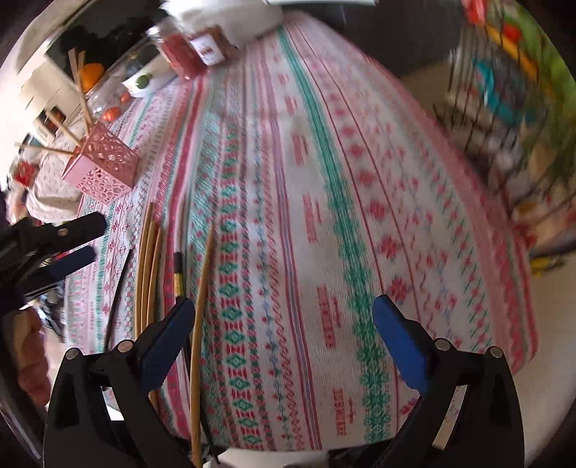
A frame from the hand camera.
Between pixel (272, 157) and pixel (299, 267), which is nearer the lens? Answer in a sentence. -> The closer one is pixel (299, 267).
Let me check the distance from pixel (144, 325) to pixel (292, 348). (Unit: centimetres) Answer in a sentence. -> The distance is about 14.9 centimetres.
How far away from the viewer does pixel (144, 325) sit in centimetres? Answer in a sentence. -> Pixel (144, 325) sits about 17.5 centimetres away.
How far off is pixel (292, 348) from whoever took this picture in centimetres? Answer in a sentence. -> The depth is 13.7 centimetres.
Farther one, pixel (201, 336) or pixel (406, 369)? Tell me briefly. -> pixel (201, 336)
